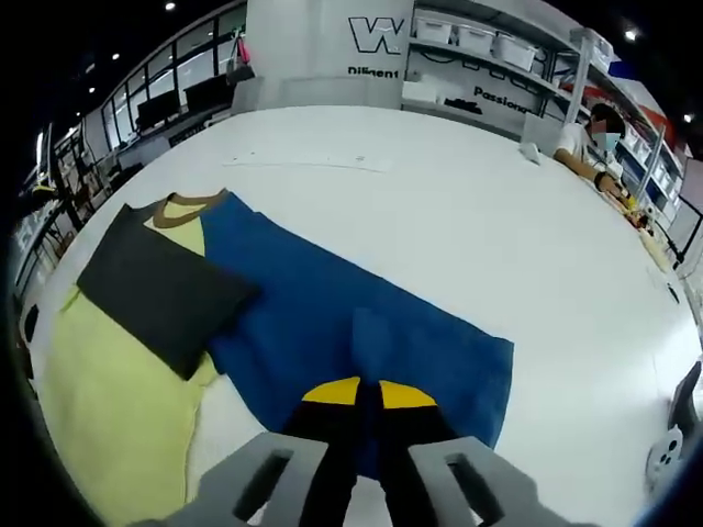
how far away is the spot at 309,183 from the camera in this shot ~26cm
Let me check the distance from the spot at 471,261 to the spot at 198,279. ~23cm
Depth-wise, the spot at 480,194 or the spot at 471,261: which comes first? The spot at 471,261
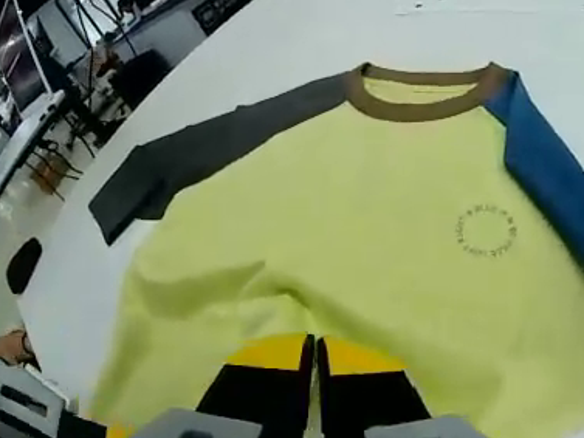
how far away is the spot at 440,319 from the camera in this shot ~14cm
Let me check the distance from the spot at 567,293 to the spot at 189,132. ~39cm
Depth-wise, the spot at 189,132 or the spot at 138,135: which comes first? The spot at 189,132
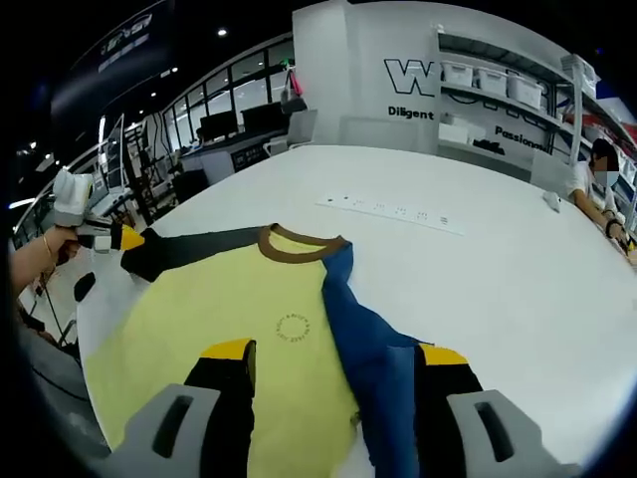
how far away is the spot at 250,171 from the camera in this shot ~69cm
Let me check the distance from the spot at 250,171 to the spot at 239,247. ~49cm
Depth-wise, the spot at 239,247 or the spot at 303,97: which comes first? The spot at 239,247
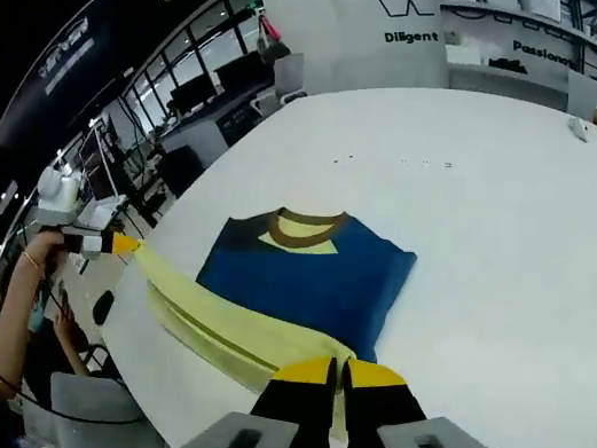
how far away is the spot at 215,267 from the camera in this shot ~38cm
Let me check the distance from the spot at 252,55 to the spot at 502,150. ~339cm
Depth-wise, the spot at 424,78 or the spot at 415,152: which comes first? The spot at 415,152
